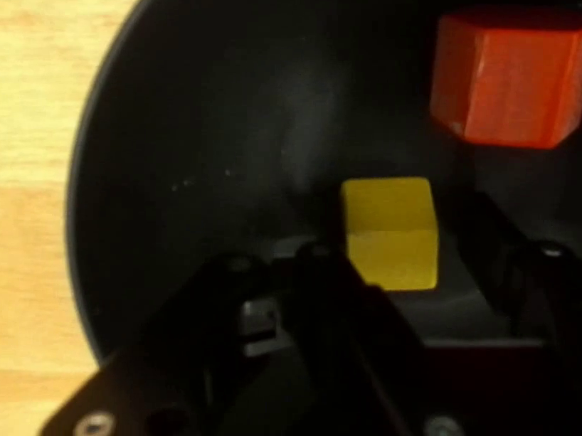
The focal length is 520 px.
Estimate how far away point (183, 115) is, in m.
0.125
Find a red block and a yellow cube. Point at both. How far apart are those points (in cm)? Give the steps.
Red block: at (518, 84), depth ≈ 12.0 cm
Yellow cube: at (390, 233), depth ≈ 14.0 cm
Gap in the image plane ≈ 4.5 cm
Depth gap = 14.0 − 12.0 = 2.0 cm
Total distance = √(gap in the image plane² + depth gap²) = √(4.5² + 2.0²) = 4.9 cm
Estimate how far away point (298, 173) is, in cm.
16.6
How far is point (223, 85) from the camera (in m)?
0.134
